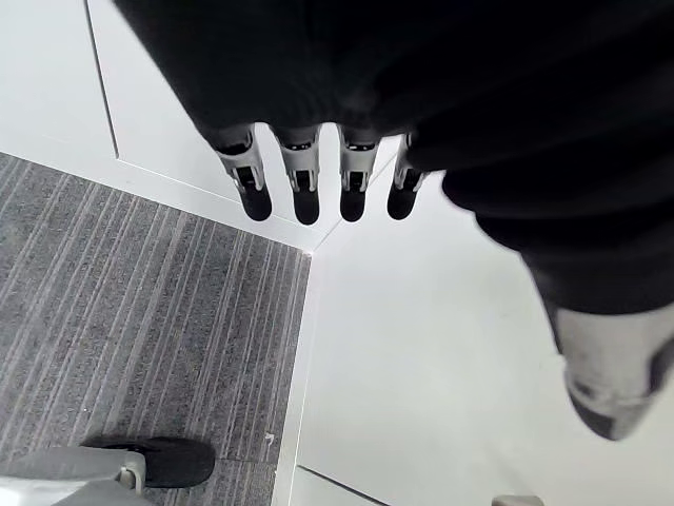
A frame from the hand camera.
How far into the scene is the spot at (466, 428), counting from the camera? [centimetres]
23.2 centimetres
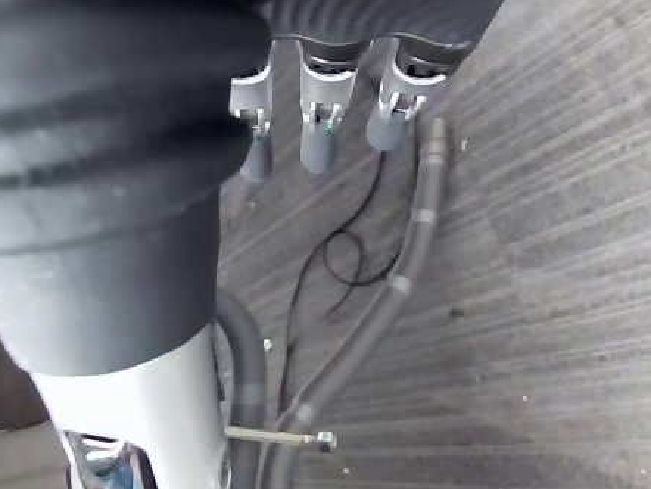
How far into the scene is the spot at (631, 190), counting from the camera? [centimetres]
55.4 centimetres
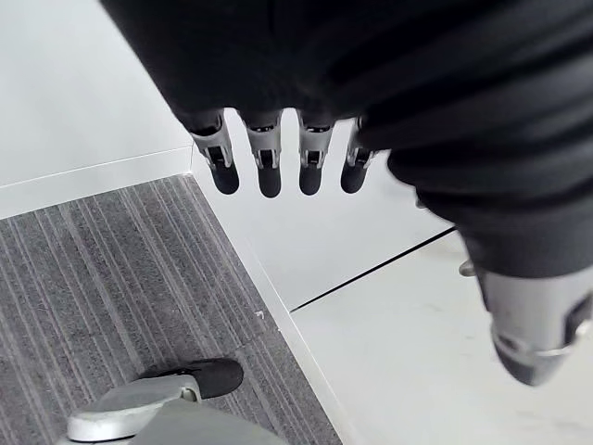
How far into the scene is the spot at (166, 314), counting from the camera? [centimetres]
59.8 centimetres
